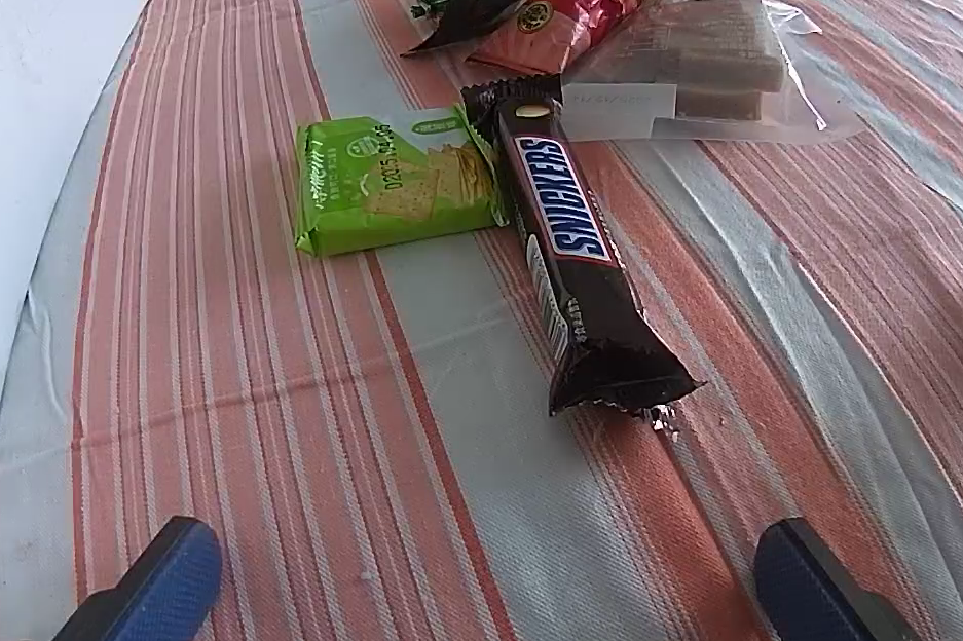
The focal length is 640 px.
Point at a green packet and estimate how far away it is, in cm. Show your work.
Position in the image: (375, 184)
Opposite edges: (299, 192), (489, 159)
Apparent size = sqrt((489 - 299)^2 + (192 - 159)^2) = 193 px
Actual size: about 5.3 cm
Depth = focal length * actual size / apparent size = 640 * 5.3 / 193 = 17.6 cm
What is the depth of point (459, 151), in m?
0.174
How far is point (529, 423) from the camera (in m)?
0.136
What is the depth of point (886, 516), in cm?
11.8
